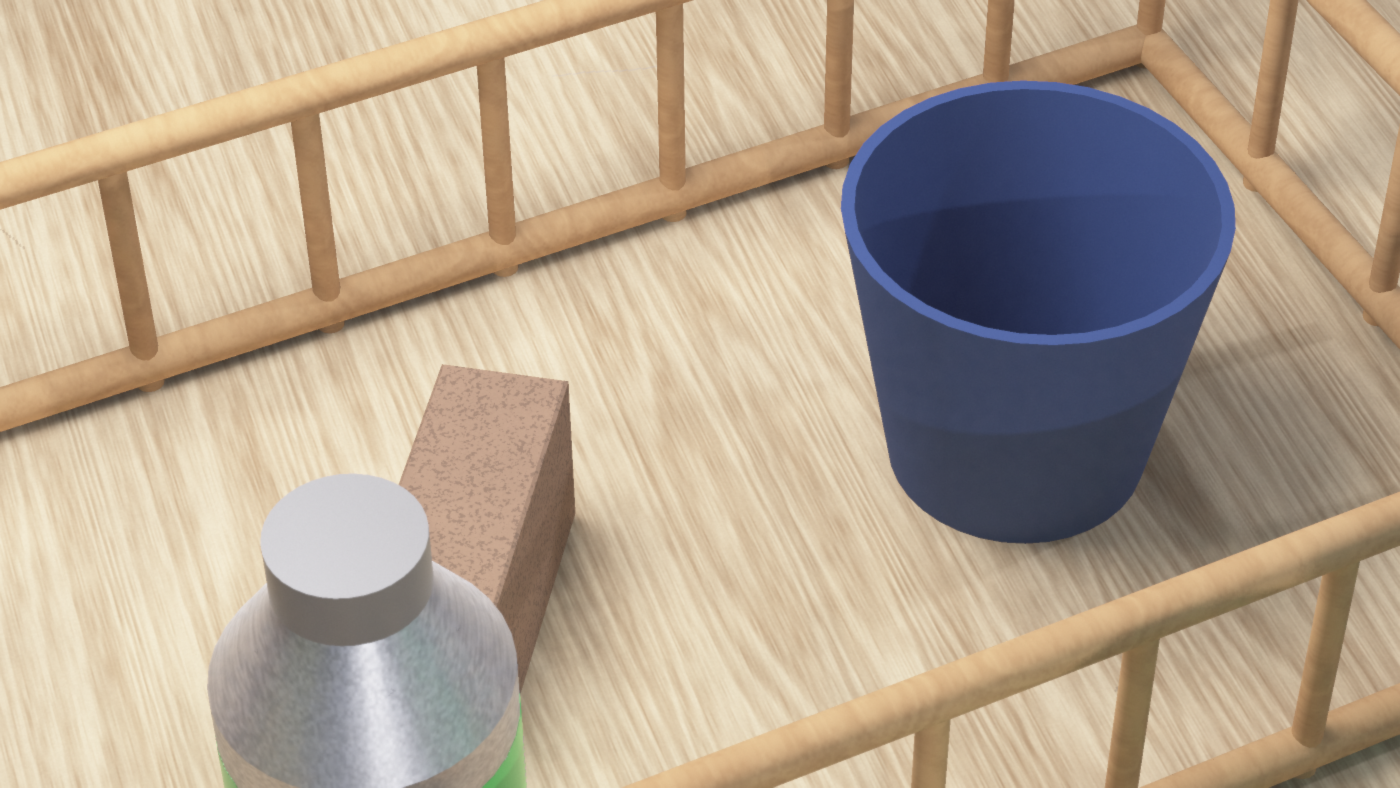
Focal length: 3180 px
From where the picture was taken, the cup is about 75.2 cm away.
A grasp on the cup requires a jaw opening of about 8.0 cm.
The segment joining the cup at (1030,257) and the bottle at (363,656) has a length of 24.3 cm.
